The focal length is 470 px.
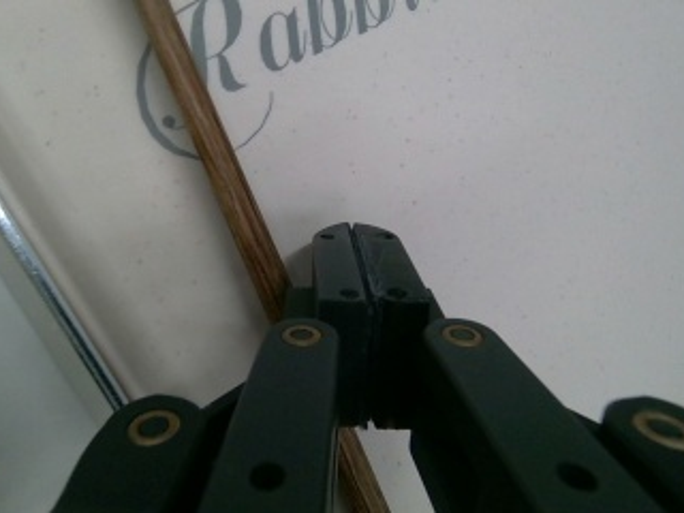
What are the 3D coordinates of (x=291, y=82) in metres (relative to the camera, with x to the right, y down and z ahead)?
(-0.012, -0.040, 0.105)

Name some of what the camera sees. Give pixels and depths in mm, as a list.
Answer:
- stick (214,161): 94 mm

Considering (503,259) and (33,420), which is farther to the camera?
(503,259)

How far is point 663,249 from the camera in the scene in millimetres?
158

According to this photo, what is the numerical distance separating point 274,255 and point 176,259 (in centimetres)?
2.1

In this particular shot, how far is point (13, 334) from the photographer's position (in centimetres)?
8.4

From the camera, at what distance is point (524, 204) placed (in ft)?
0.439

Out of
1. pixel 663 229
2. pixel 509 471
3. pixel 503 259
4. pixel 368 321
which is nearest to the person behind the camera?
pixel 509 471

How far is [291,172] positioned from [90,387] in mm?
62

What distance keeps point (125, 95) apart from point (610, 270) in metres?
0.143

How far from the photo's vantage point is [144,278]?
0.304 feet

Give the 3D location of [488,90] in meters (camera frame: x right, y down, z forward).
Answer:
(0.039, -0.045, 0.128)

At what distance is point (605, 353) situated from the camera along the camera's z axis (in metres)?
0.148

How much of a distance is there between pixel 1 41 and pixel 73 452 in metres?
0.081

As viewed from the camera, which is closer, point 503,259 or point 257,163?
point 257,163

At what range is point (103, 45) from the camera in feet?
0.292

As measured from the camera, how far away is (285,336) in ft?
0.210

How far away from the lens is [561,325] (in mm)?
140
